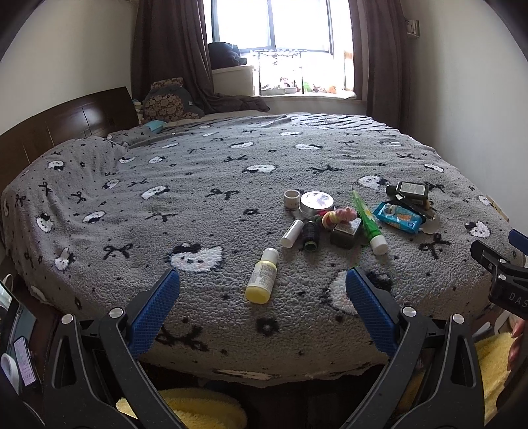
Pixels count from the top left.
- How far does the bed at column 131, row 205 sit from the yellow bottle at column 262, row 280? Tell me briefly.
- About 0.444 m, straight-line.
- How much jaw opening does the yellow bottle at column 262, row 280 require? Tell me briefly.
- 0.031 m or so.
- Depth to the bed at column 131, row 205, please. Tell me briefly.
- Roughly 0.475 m.
